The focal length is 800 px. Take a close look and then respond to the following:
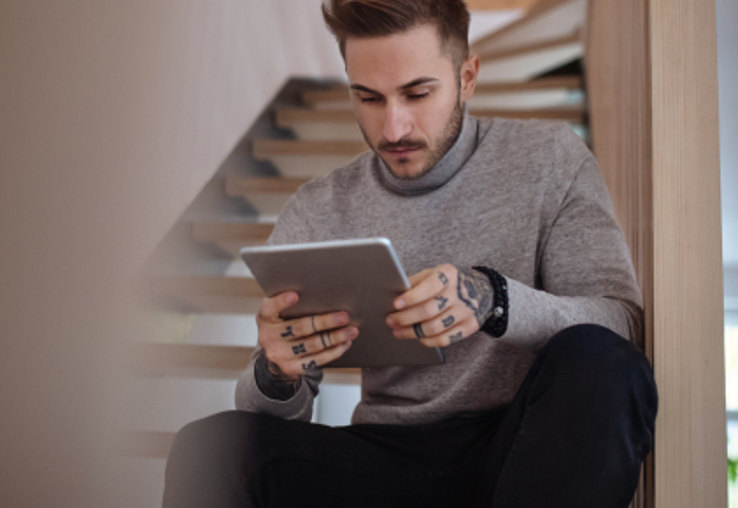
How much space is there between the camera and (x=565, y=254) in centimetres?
108

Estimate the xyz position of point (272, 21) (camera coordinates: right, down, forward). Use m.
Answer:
(-0.37, -0.90, 3.02)

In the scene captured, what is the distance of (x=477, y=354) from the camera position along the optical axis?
1.11 metres

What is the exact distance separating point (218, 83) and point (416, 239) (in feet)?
4.61

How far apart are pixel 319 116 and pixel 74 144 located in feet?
5.10

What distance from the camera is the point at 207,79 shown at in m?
2.31

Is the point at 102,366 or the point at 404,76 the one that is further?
the point at 102,366

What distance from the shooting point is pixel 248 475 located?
946mm

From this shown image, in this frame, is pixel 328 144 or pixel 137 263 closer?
pixel 137 263

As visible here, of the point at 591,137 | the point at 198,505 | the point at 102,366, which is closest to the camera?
the point at 198,505

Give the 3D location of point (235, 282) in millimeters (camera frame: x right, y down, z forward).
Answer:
(-350, 76, 2087)

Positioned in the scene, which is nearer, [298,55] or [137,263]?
[137,263]

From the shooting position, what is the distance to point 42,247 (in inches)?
56.1

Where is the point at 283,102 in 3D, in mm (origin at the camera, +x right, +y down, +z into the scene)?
(-352, -622, 3227)

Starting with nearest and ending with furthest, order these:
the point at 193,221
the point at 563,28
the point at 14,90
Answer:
the point at 14,90 < the point at 193,221 < the point at 563,28

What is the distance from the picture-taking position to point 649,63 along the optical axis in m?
1.06

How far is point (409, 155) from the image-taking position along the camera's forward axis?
1201mm

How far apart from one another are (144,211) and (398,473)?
41.6 inches

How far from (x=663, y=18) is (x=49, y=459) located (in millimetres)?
1249

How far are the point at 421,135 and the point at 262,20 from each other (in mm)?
1899

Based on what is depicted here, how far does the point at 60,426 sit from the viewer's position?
148 centimetres

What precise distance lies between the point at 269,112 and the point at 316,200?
1.81 m

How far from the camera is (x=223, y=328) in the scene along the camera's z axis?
249 cm
